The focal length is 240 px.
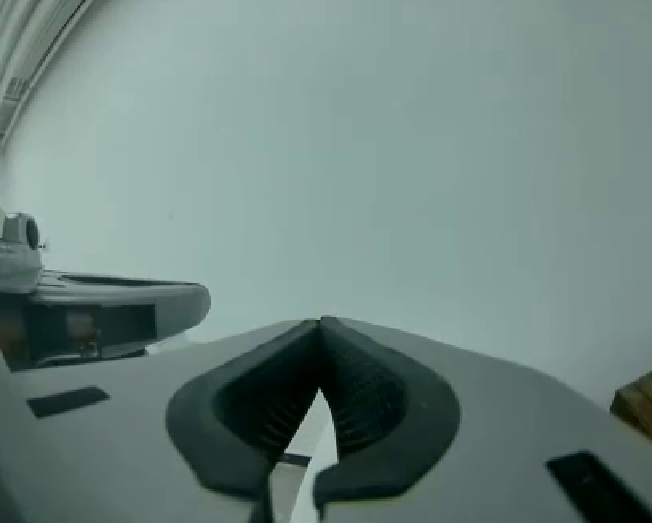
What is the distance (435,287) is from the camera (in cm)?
61.1

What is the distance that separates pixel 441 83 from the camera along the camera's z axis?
45.4 centimetres

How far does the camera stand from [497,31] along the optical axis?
0.365 meters

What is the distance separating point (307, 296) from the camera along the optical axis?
700 millimetres

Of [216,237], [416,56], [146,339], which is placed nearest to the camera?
[146,339]

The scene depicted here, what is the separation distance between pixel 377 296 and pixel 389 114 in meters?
0.473

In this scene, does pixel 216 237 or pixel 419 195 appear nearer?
pixel 419 195

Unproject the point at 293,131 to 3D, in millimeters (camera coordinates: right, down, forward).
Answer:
(-89, -341, 576)

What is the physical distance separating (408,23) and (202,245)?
90.8cm

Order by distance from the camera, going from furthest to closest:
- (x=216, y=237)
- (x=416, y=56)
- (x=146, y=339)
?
(x=216, y=237), (x=416, y=56), (x=146, y=339)

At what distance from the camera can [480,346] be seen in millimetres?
630

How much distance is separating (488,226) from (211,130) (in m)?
0.839

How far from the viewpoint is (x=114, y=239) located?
893 millimetres

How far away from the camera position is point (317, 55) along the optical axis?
498 millimetres

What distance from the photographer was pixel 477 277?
0.579m

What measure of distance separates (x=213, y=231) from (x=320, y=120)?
46.9 cm

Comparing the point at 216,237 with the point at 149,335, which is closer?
the point at 149,335

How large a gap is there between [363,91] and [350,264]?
0.452m

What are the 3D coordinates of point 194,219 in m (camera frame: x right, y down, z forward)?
(-0.435, -0.121, 0.731)

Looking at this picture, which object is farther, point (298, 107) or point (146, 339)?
point (298, 107)

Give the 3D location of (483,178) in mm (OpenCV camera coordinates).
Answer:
(387, -184, 503)

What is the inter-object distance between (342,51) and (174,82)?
62.0 centimetres

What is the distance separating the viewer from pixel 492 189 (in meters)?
0.506
